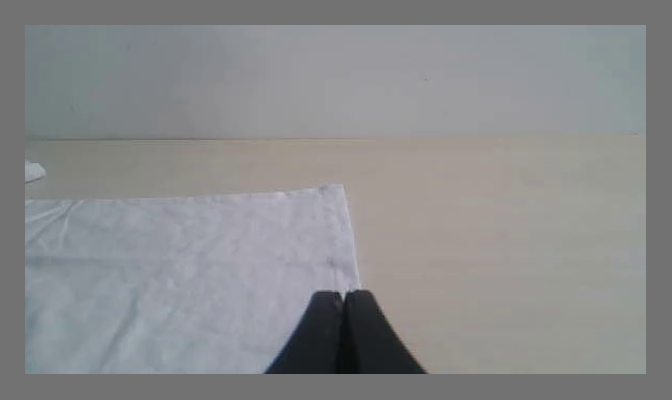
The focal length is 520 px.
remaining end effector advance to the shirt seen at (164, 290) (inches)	10
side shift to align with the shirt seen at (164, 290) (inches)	left: 5
